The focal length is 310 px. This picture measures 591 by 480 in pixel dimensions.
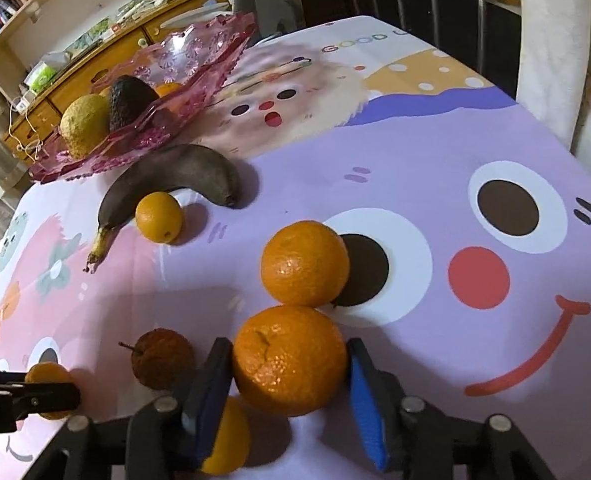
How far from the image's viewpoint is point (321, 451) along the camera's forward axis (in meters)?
0.106

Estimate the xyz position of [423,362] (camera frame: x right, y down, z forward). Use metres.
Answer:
(0.055, 0.051, 0.115)

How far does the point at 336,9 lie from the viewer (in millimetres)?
712

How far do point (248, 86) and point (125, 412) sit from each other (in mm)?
305

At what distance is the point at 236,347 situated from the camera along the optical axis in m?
0.105

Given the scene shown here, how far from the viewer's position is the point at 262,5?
1.530 feet

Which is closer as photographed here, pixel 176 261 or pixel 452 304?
pixel 452 304

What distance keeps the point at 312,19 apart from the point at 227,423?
960mm

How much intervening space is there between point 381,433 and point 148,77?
43.6cm

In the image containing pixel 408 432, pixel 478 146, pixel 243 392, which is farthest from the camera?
pixel 478 146

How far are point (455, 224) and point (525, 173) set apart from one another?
0.227 feet

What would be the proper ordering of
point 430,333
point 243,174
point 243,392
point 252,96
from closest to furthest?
point 243,392 → point 430,333 → point 243,174 → point 252,96

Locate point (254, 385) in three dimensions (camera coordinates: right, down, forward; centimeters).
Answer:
(-1.4, 4.9, 9.5)

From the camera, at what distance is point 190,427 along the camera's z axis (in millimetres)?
65

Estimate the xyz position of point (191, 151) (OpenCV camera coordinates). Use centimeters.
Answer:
(-7.1, -6.2, 19.9)

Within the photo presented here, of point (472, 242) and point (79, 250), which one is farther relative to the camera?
point (79, 250)

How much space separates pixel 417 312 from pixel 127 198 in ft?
0.700

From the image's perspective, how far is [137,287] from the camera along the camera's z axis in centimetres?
18.3

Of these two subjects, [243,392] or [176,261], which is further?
[176,261]

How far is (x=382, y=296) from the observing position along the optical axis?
0.137 metres

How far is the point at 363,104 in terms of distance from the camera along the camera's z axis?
0.722 feet

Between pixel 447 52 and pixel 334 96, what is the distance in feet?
1.169

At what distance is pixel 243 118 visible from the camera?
0.830 ft
